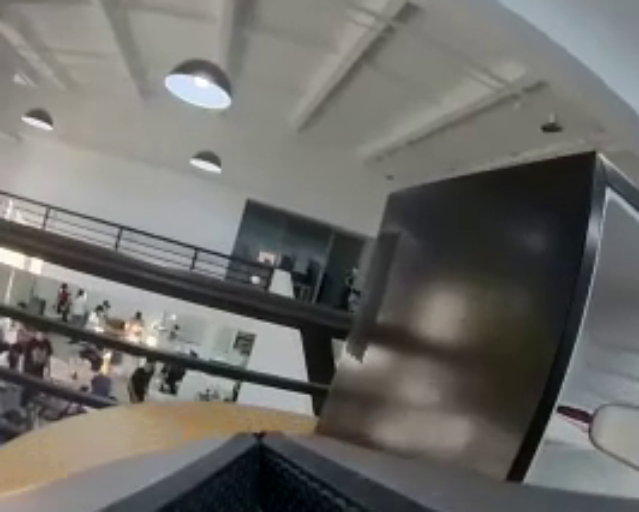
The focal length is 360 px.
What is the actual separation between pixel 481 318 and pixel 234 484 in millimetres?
302

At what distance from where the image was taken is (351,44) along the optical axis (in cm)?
342.7

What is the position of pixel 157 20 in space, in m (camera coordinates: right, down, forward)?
(-1.632, -2.535, 3.208)

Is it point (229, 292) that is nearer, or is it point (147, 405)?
point (147, 405)

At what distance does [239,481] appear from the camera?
92 millimetres

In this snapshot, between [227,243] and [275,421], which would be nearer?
[275,421]

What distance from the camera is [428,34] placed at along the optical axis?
9.788 ft

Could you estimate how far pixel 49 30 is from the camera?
3136 millimetres

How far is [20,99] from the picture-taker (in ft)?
12.893

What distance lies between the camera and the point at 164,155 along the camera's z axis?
4.897m

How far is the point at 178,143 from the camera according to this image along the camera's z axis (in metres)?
4.907

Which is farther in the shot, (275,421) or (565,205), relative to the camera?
(275,421)

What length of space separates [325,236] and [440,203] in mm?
5343

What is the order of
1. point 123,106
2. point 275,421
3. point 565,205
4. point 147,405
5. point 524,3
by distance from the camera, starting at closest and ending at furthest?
point 565,205 < point 147,405 < point 275,421 < point 524,3 < point 123,106

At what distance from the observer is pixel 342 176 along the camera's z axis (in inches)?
219.26

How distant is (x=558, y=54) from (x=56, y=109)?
5.800 meters

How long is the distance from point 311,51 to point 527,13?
296.7 centimetres

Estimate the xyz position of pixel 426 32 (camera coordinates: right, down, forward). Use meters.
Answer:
(1.005, -1.970, 2.964)

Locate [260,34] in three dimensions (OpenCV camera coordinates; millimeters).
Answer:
(-549, -2325, 3437)

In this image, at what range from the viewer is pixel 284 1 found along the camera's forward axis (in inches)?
115.59

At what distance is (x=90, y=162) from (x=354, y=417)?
5.653 m

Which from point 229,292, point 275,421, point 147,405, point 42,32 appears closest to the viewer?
point 147,405

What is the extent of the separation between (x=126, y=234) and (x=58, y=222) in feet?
3.633
